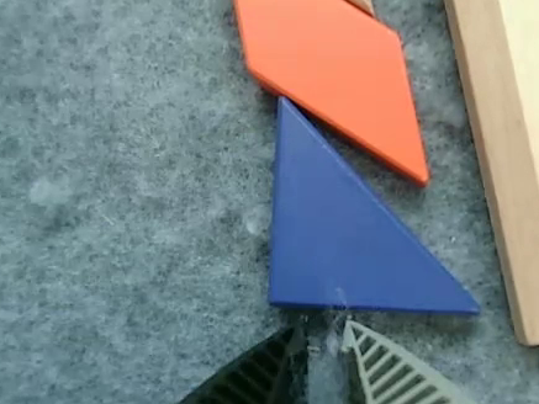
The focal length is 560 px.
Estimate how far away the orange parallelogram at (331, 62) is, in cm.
12.4
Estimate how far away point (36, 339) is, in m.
0.14
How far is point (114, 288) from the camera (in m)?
0.14
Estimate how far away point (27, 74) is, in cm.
13.9
